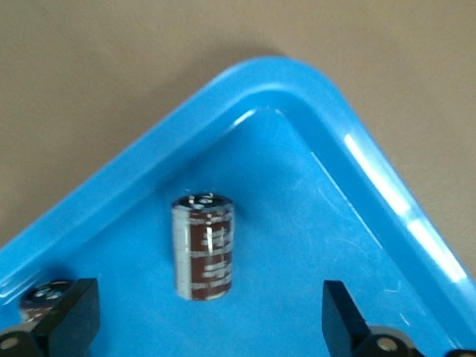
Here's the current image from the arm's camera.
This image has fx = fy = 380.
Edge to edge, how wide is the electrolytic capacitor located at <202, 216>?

I'd say 29 millimetres.

